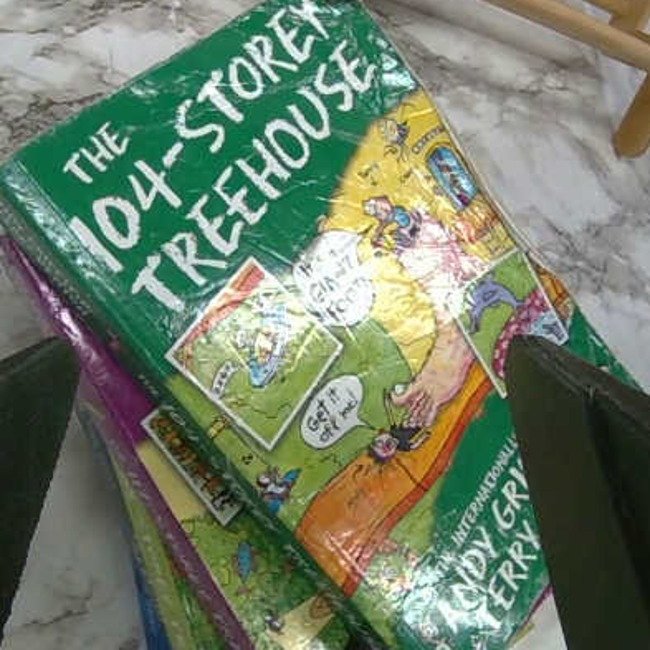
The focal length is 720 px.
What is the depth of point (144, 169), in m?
0.193
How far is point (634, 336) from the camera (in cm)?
57.0
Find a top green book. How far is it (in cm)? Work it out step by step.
Position in the image: (252, 210)
Endpoints: (151, 70), (532, 608)
Size in pixels = sqrt((532 - 151)^2 + (608 - 70)^2) = 659 px
True size: about 19.7 cm
Depth = focal length * true size / size in pixels = 720 * 19.7 / 659 = 21.5 cm
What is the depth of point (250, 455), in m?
0.189
